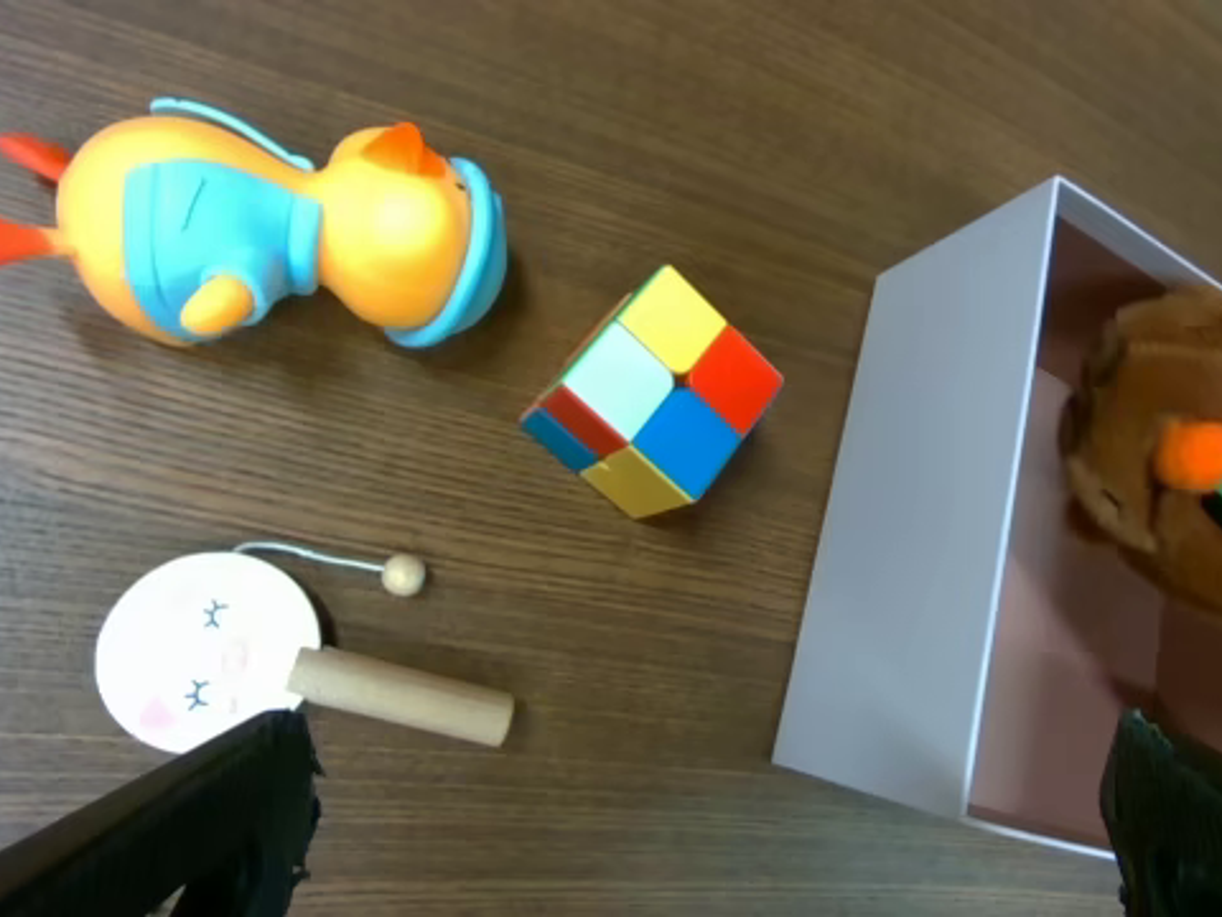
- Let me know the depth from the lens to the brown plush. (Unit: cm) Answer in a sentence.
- Measured from the camera, the brown plush is 24.3 centimeters away.
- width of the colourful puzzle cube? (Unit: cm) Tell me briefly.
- In reality, the colourful puzzle cube is 6.6 centimeters wide.
